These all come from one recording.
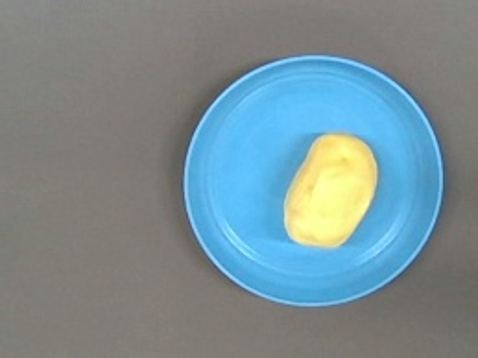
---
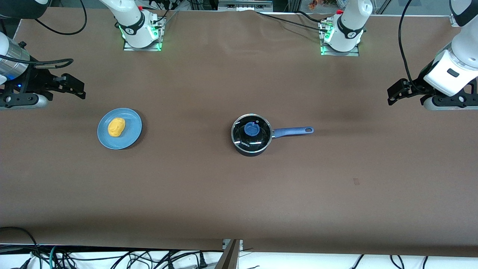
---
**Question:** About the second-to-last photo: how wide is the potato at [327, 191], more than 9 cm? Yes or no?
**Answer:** no

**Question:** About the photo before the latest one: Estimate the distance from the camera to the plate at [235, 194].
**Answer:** Looks like 56.7 cm.

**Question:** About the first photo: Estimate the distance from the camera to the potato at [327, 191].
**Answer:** Roughly 52.1 cm from the viewpoint.

